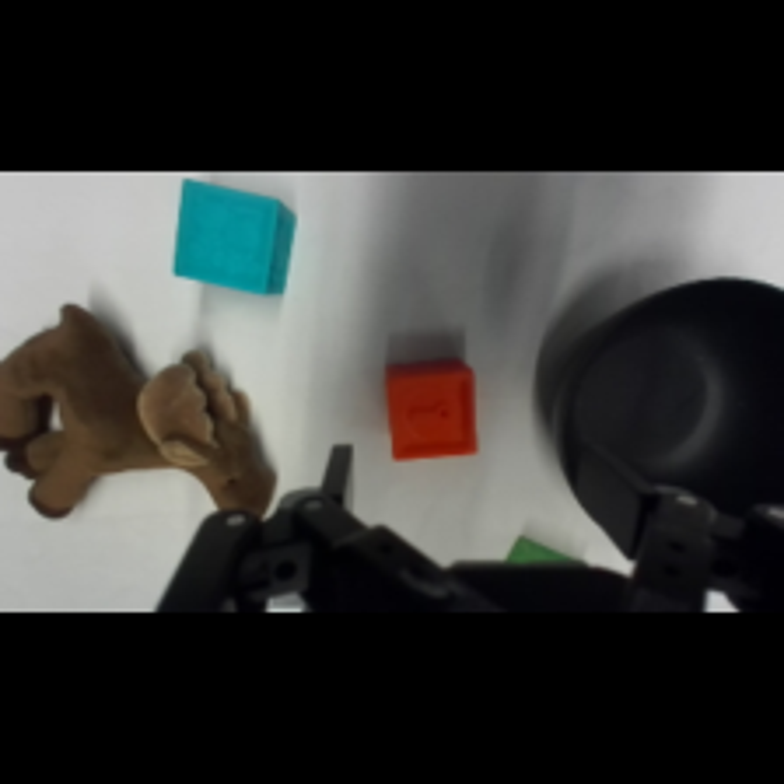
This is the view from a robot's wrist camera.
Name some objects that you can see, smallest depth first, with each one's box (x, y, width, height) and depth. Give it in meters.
1. teal block: [175, 182, 123, 112]; 0.258 m
2. red block: [385, 360, 95, 102]; 0.274 m
3. brown stuffed animal: [0, 304, 273, 214]; 0.283 m
4. black bowl: [556, 280, 228, 234]; 0.321 m
5. green block: [508, 539, 70, 25]; 0.345 m

